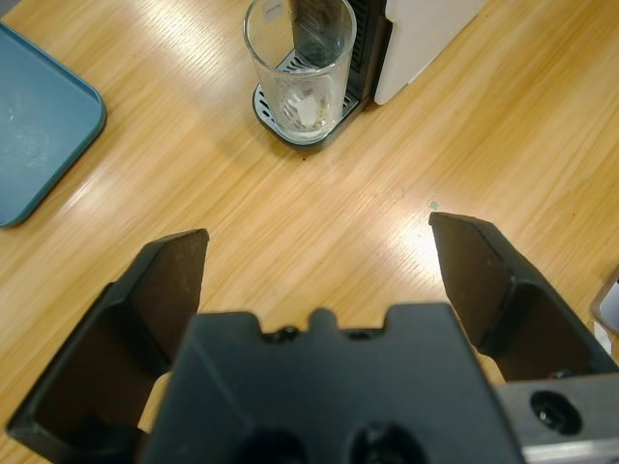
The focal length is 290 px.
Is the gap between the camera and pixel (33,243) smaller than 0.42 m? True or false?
true
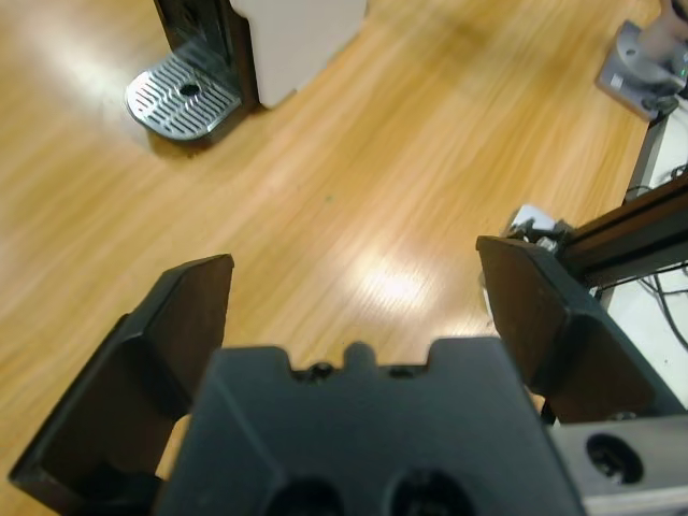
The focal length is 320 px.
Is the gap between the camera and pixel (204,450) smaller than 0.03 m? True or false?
false
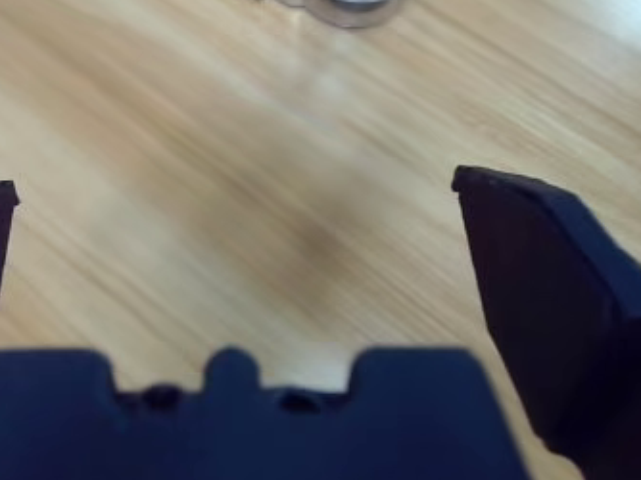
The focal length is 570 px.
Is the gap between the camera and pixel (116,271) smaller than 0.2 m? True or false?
false
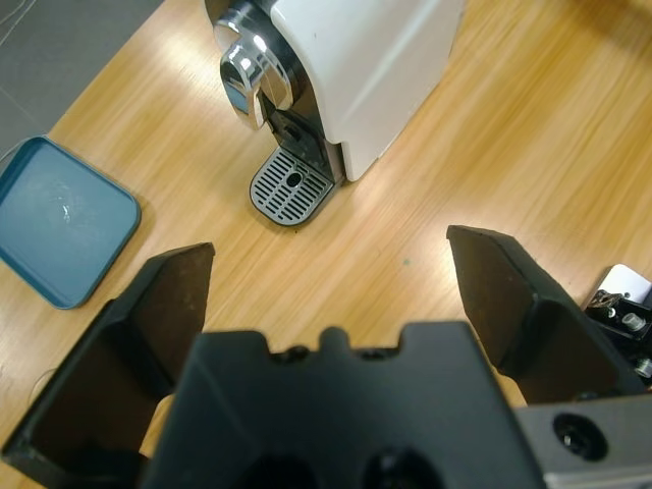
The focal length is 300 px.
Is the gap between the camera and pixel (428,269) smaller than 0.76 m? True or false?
true
